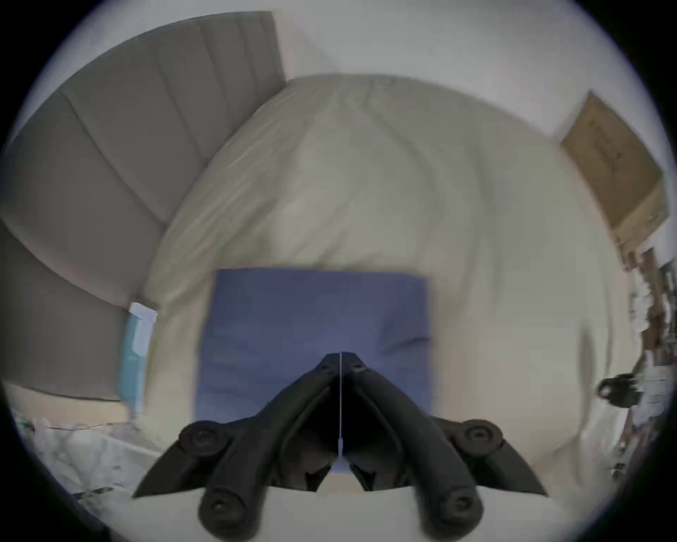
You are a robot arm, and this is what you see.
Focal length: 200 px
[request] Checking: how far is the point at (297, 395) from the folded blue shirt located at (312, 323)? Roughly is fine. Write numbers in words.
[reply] thirteen centimetres
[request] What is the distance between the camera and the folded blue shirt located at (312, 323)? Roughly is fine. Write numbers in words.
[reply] twenty centimetres
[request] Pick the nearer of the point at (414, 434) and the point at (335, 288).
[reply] the point at (414, 434)
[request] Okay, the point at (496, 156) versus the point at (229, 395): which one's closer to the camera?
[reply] the point at (229, 395)
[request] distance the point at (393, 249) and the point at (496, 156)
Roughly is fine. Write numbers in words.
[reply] forty-seven centimetres
